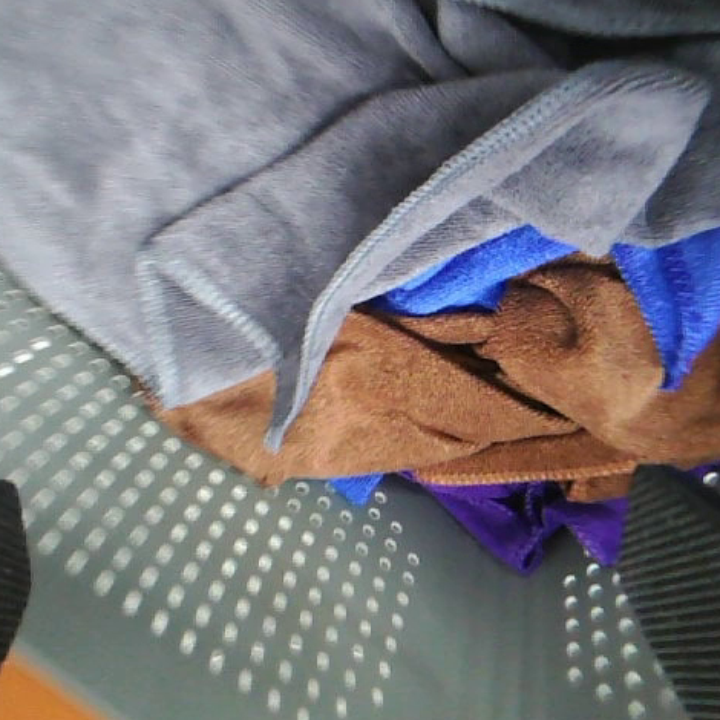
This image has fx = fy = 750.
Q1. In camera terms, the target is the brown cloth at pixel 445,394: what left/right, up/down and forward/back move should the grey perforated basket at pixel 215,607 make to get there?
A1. Right: 3.1 inches, up: 2.7 inches, forward: 0.7 inches

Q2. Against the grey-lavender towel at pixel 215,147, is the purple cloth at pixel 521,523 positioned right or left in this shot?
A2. Right

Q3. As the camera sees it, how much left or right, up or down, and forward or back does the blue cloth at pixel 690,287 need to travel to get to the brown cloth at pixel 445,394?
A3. Left: 2.3 inches, down: 1.4 inches, forward: 2.3 inches

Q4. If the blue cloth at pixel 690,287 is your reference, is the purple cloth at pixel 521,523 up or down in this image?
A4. Down

